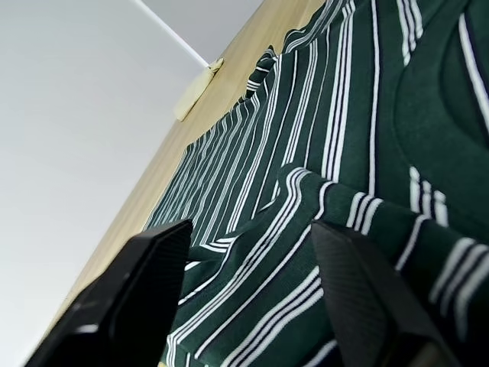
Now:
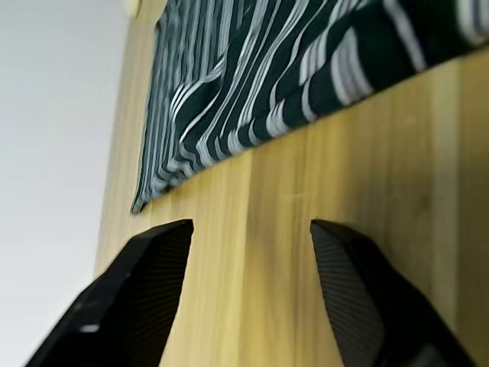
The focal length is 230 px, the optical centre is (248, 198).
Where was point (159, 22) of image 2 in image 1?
[191, 145]
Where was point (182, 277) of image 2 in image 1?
on the gripper
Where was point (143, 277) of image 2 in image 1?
on the gripper
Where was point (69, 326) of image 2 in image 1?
on the gripper
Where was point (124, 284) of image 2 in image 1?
on the gripper
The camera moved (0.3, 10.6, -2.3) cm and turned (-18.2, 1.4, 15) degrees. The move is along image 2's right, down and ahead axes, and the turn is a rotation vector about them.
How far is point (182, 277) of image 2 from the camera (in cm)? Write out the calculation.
In image 1: it moves with the camera, so can't triangulate
Estimated depth ≈ 9.0 cm
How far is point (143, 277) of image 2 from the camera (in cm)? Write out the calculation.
In image 1: it moves with the camera, so can't triangulate
Estimated depth ≈ 6.2 cm
